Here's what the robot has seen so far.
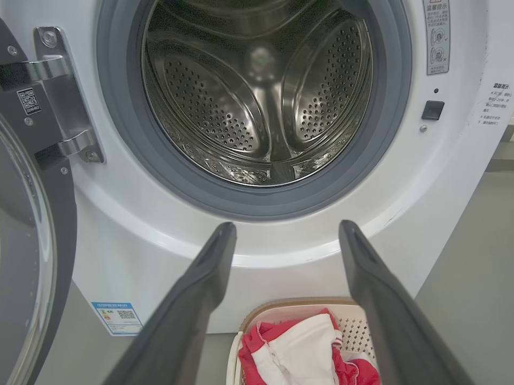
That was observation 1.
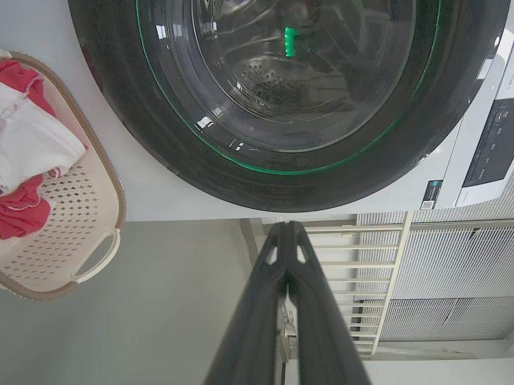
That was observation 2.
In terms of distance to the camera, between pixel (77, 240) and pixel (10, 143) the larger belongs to pixel (77, 240).
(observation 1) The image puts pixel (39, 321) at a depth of 22.9 centimetres.
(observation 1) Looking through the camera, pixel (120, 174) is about 35.3 centimetres away.
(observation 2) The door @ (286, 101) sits 43.8 centimetres from the camera.
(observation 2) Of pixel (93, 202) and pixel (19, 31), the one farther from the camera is pixel (93, 202).
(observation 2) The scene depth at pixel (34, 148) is 36.7 centimetres.
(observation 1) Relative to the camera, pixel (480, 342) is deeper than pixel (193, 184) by 13.8 centimetres.
